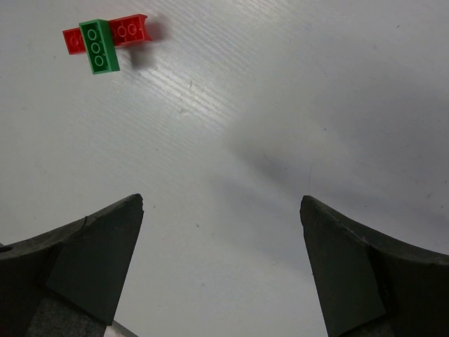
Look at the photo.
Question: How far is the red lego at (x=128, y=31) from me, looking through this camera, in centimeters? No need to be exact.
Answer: 18 centimeters.

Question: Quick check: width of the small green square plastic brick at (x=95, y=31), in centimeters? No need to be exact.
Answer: 2 centimeters.

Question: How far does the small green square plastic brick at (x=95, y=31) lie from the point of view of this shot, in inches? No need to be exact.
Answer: 7 inches.

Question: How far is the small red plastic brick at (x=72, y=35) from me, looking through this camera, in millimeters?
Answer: 190 millimeters.

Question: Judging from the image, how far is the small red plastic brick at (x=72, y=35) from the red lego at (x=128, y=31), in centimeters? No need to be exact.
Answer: 5 centimeters.

